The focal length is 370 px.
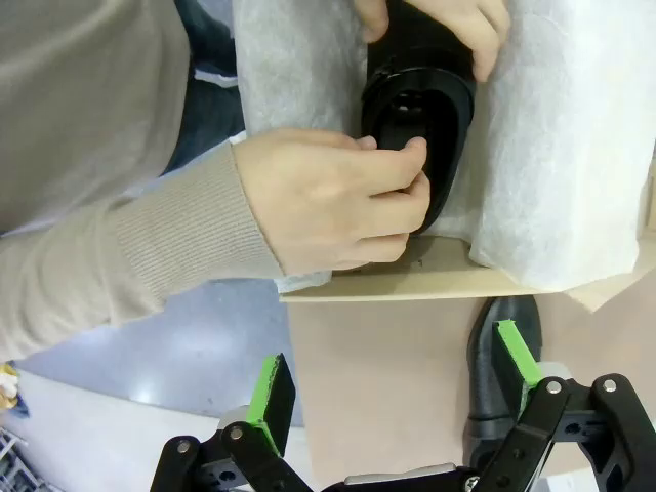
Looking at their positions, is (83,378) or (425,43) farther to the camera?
(83,378)

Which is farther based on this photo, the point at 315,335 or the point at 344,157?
the point at 315,335

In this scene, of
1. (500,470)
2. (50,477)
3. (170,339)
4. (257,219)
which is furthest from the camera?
(50,477)

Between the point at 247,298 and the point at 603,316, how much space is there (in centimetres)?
129.8

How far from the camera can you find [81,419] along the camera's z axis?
201.0 cm

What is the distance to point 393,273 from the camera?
0.284 metres

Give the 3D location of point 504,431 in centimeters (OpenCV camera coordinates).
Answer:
(18.0, 17.7, 33.7)

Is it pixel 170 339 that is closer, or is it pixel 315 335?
pixel 315 335

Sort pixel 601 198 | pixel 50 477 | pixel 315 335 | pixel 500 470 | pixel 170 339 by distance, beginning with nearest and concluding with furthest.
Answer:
pixel 500 470, pixel 601 198, pixel 315 335, pixel 170 339, pixel 50 477

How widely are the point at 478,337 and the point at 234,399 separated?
5.285 feet

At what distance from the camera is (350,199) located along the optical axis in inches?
6.99

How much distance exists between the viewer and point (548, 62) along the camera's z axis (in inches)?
7.10

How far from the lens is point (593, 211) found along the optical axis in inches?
8.69

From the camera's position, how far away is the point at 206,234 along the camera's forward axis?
169mm

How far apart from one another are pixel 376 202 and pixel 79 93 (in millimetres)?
268

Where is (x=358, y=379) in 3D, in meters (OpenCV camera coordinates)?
(0.027, 0.137, 0.425)

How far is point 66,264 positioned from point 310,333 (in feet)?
0.911

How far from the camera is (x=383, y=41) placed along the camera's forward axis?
0.719 ft

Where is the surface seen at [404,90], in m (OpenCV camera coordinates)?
(0.045, -0.112, 0.219)

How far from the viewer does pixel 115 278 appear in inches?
6.75

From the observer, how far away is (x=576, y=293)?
0.238 metres

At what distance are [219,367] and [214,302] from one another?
13.89 inches
